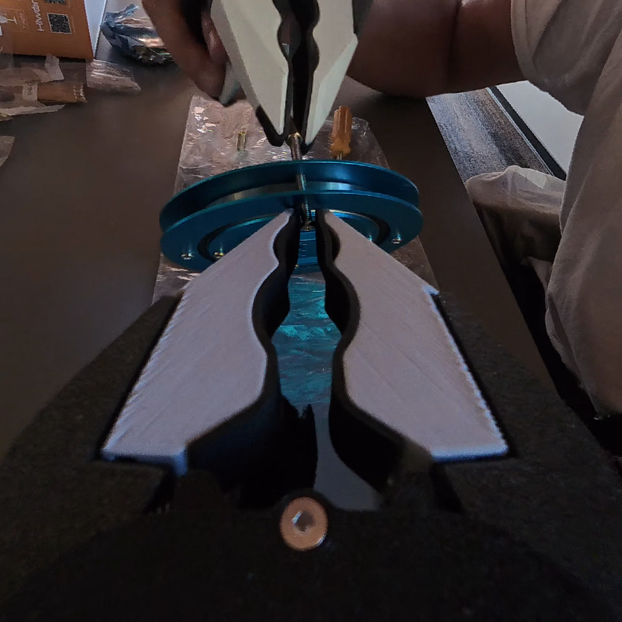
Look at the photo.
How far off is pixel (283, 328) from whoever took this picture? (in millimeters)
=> 232 mm
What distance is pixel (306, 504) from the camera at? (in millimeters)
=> 59 mm
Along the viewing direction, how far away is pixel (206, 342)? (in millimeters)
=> 84 mm
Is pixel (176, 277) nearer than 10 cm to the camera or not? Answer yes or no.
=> No
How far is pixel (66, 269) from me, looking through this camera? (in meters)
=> 0.226 m
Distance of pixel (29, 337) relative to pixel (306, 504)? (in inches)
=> 7.6 in
